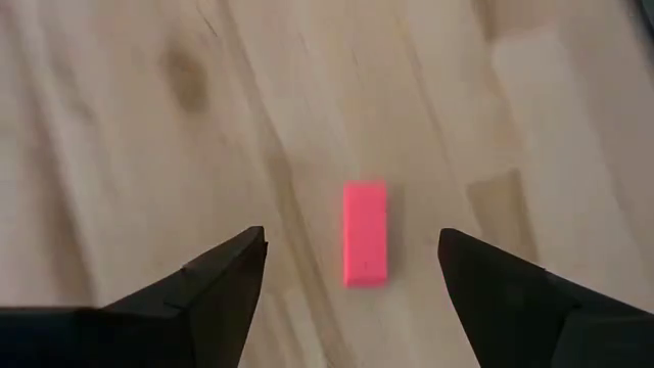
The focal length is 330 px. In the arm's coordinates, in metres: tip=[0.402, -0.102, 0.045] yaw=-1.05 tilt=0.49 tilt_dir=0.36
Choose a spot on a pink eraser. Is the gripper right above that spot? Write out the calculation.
Pink eraser: at (365, 234)
Spot straight below the gripper: (341, 240)
Offset right in the picture ≈ 0.012 m
Offset up in the picture ≈ 0.003 m
Picture right, in the arm's axes = (cos(yaw), sin(yaw)) = (cos(-1.05), sin(-1.05)) = (0.498, -0.867)
Picture up, in the arm's axes = (-sin(yaw), cos(yaw)) = (0.867, 0.498)
Move = offset right × picture right + offset up × picture up = 0.012 × (0.498, -0.867) + 0.003 × (0.867, 0.498) = (0.009, -0.009) m
Target = tip + move = (0.402, -0.102) + (0.009, -0.009) = (0.411, -0.111) m
Length of the move = √(0.009² + (-0.009)²) = 0.013 m
Lined up (within 0.02 m)? 0.013 < 0.02, so yes
